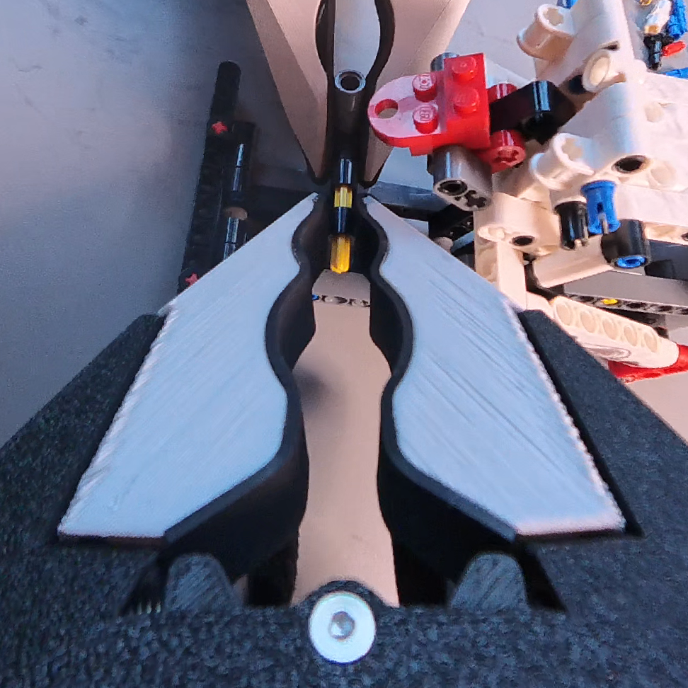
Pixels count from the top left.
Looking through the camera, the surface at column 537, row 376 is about 8.5 cm away.
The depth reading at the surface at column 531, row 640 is 5.5 cm.
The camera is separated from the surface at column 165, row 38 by 17.5 cm.
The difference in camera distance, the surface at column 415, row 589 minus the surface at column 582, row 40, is 5.4 cm.
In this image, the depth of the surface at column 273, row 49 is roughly 13.8 cm.
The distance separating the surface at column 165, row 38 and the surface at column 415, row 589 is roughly 18.2 cm.
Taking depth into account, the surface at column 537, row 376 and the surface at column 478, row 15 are 20.6 cm apart.
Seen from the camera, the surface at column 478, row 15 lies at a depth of 22.7 cm.
